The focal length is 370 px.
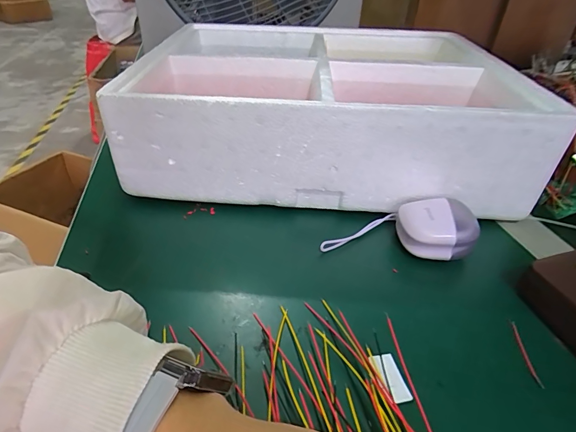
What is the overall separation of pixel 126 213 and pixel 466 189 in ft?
1.06

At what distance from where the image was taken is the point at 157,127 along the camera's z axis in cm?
31.0

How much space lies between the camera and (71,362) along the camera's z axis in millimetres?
165

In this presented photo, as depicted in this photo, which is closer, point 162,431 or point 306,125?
point 162,431

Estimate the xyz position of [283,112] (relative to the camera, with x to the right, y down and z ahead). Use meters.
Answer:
(-0.004, -0.085, 0.302)

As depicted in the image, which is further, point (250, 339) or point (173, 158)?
point (173, 158)

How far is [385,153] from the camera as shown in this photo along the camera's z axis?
32.2 centimetres

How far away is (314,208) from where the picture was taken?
1.194ft

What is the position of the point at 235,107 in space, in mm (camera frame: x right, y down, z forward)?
(-43, -89, 300)

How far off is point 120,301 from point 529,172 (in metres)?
0.33

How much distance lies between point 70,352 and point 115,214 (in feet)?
0.68

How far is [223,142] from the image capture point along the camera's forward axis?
31.6 cm

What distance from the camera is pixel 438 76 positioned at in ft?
1.39

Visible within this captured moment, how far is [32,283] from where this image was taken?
7.84 inches

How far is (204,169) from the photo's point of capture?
1.097 feet

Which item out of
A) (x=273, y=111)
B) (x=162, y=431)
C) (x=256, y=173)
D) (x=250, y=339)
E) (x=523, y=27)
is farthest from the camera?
(x=523, y=27)

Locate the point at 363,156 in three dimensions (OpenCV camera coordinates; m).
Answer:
(0.065, -0.052, 0.325)

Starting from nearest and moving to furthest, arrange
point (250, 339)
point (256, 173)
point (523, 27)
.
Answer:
point (250, 339), point (256, 173), point (523, 27)

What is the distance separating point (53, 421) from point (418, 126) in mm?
301

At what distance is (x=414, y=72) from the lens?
1.396 ft

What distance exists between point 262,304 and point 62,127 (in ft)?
8.12

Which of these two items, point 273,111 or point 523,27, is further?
point 523,27

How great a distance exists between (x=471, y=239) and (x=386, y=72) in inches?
8.70
